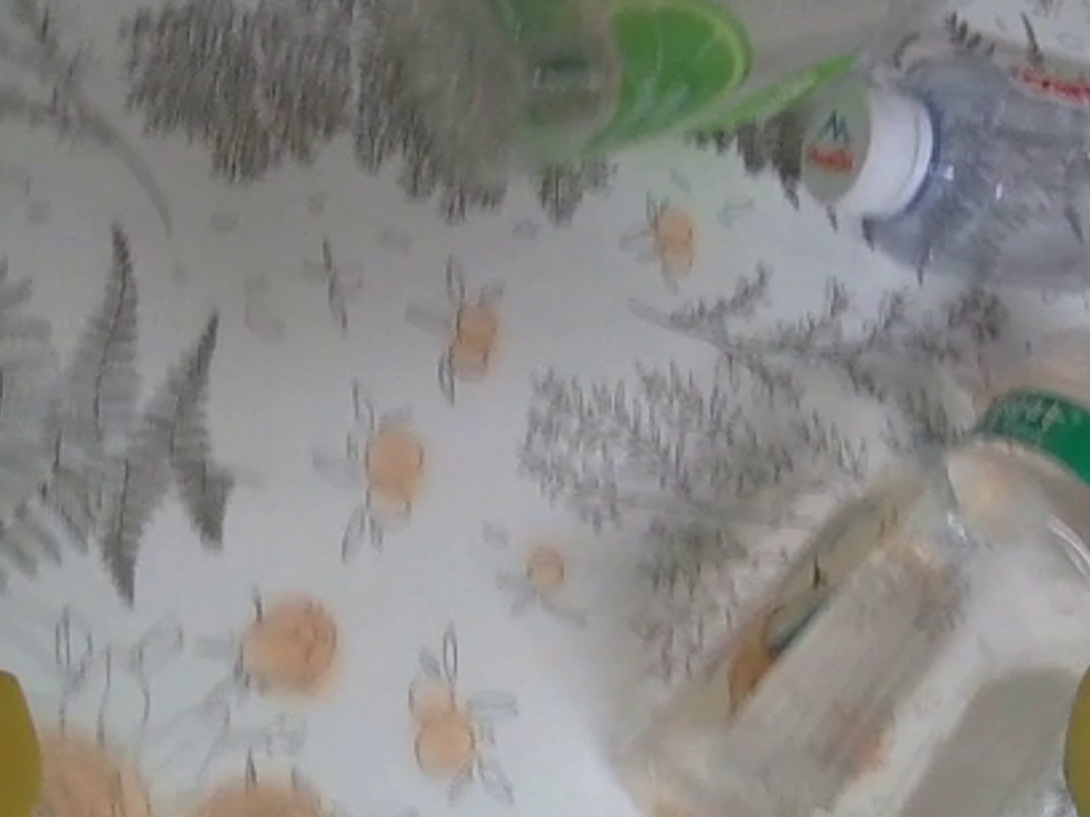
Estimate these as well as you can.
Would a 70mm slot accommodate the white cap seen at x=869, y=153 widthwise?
Yes
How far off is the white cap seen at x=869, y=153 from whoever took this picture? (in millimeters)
Estimated at 247mm.
